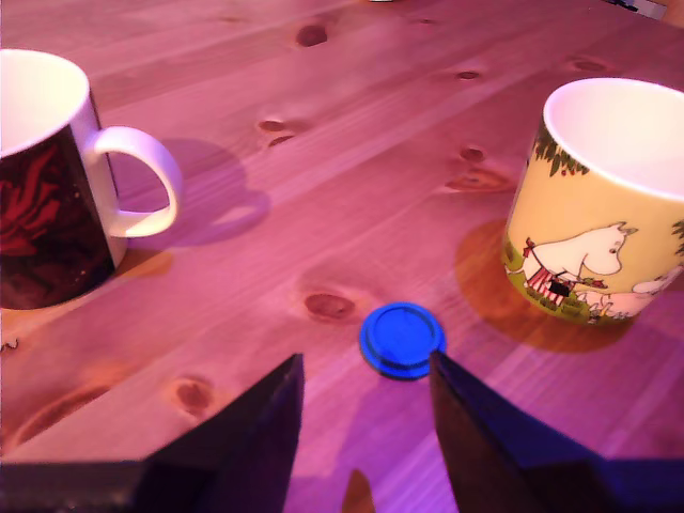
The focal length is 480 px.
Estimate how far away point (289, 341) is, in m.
0.20
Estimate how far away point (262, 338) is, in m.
0.20
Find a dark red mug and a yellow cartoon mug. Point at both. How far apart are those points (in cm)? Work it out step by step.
Dark red mug: pixel (47, 182), depth ≈ 16.9 cm
Yellow cartoon mug: pixel (603, 204), depth ≈ 17.1 cm
Difference in the image plane ≈ 19.3 cm
Depth difference = 17.1 − 16.9 = 0.2 cm
Straight-line distance = √(difference in the image plane² + depth difference²) = √(19.3² + 0.2²) = 19.3 cm
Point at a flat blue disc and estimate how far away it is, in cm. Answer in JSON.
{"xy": [402, 340], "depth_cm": 20.0}
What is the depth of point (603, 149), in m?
0.22
